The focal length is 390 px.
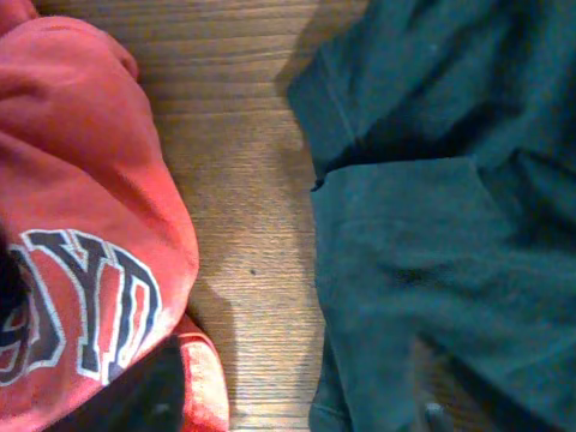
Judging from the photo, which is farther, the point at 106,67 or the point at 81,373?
the point at 106,67

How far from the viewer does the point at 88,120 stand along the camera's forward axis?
143 mm

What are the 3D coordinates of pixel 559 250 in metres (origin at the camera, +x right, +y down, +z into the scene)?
(0.110, 0.014, 0.153)

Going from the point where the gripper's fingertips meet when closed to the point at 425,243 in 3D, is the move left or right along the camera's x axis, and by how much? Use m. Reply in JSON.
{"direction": "right", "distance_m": 0.054}

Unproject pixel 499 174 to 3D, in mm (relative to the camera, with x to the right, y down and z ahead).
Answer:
(86, -17, 155)

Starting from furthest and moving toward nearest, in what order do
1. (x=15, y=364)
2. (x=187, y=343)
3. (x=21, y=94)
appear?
(x=187, y=343) → (x=21, y=94) → (x=15, y=364)

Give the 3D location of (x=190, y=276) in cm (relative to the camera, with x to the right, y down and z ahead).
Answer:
(-4.1, 2.5, 16.4)

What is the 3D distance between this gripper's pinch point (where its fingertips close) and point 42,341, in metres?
0.06

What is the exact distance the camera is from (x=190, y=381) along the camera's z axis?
191mm

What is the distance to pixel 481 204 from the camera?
156 mm

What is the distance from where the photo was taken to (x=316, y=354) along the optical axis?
0.600ft

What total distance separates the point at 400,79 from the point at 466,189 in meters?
0.05

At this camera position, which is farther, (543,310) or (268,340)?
(268,340)

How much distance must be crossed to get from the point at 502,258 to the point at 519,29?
0.300ft

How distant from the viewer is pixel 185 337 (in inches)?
6.98

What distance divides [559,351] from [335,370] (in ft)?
0.31

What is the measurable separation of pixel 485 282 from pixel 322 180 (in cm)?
8.0

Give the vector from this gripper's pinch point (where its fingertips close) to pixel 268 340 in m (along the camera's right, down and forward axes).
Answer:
(-0.012, 0.025, 0.091)

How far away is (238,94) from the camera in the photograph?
173mm

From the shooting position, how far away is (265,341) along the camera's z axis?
0.19 m

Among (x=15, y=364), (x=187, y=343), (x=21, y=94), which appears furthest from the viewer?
(x=187, y=343)

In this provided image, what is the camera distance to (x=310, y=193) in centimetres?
17.1

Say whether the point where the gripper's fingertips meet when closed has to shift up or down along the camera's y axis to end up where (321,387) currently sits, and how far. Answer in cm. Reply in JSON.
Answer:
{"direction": "down", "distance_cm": 4.7}

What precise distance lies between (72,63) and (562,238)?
0.658ft

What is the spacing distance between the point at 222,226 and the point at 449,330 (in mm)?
109

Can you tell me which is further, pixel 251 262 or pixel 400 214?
pixel 251 262

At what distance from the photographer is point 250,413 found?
0.19m
